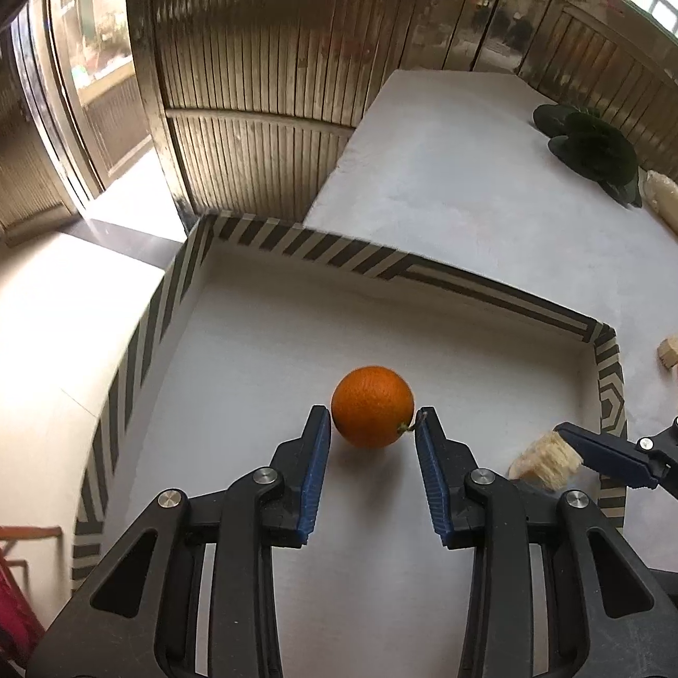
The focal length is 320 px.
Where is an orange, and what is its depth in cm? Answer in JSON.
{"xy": [373, 407], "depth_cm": 10.8}
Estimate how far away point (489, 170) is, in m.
0.237
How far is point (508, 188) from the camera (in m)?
0.231
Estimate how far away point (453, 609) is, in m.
0.104
